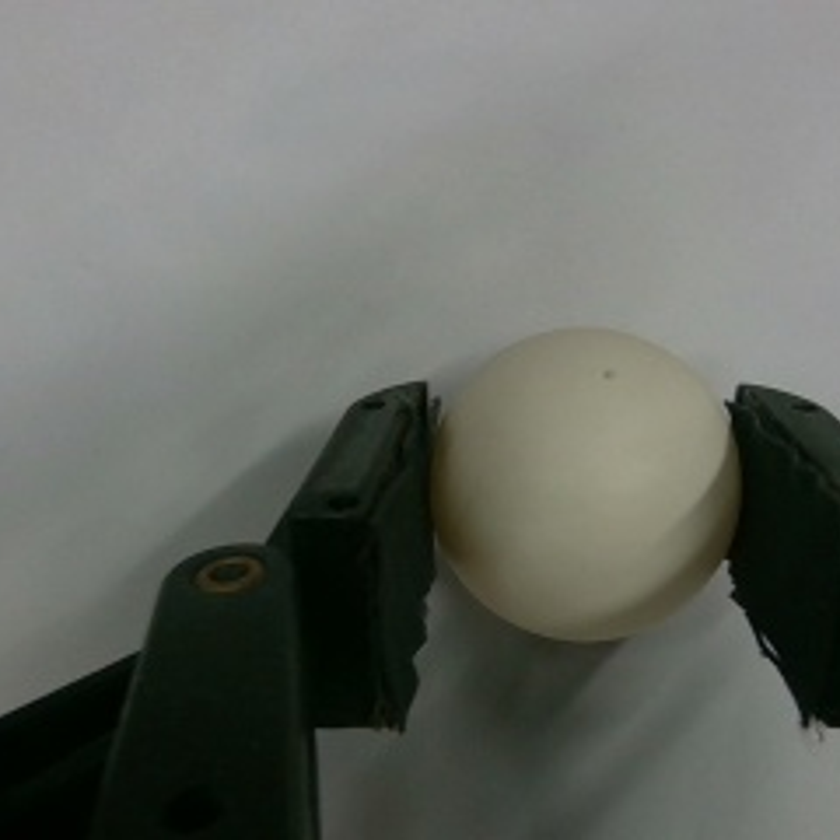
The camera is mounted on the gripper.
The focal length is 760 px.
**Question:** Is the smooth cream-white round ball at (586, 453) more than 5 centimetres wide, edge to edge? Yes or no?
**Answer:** no

